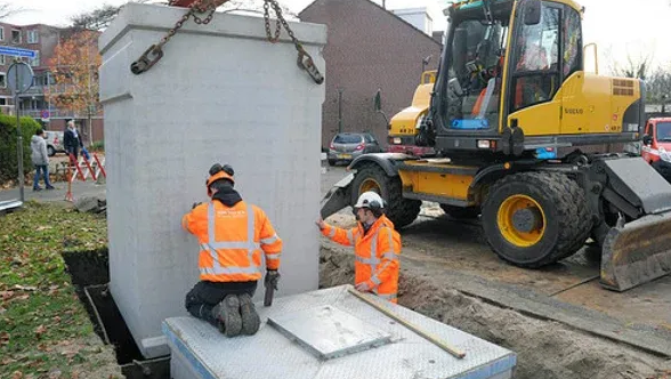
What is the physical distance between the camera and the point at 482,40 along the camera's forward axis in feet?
29.4

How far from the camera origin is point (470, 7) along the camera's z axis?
350 inches

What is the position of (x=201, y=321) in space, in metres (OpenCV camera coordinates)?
(-1.08, 1.06, 4.46)

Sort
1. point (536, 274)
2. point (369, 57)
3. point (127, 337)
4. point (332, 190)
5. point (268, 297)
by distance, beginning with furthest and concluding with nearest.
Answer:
point (369, 57) > point (332, 190) > point (536, 274) > point (127, 337) > point (268, 297)

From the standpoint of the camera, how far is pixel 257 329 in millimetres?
4218

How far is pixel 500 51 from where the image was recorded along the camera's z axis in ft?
28.0

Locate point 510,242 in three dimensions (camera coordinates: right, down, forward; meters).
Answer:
(2.45, 0.75, 8.18)

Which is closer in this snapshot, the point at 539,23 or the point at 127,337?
the point at 127,337

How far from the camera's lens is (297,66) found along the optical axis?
5.51 m

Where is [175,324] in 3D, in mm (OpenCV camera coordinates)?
(-1275, 1075, 4381)

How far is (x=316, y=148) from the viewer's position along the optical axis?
5.80 m

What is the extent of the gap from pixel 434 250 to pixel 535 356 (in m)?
3.99

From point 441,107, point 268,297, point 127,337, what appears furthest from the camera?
point 441,107

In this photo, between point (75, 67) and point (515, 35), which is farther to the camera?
point (75, 67)

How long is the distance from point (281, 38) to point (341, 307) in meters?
2.56

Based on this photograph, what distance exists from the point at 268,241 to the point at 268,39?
1889mm

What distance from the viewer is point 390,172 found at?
10.0 m

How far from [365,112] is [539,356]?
3245 centimetres

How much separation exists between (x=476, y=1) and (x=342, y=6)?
98.8 feet

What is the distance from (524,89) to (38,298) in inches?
271

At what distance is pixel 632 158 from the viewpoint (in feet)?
27.7

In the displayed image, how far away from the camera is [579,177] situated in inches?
316

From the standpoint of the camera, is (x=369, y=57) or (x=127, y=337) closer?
(x=127, y=337)
